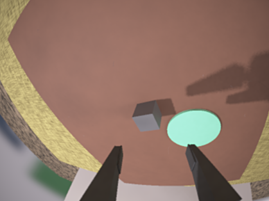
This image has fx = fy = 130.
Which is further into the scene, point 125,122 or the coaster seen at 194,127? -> Point 125,122.
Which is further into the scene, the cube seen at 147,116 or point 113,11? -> The cube seen at 147,116.
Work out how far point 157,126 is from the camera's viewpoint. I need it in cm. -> Roughly 16.9 centimeters.
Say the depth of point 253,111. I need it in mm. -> Roughly 142 millimeters.
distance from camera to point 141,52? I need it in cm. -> Roughly 14.4 centimeters.
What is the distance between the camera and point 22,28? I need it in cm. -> Roughly 15.3 centimeters.
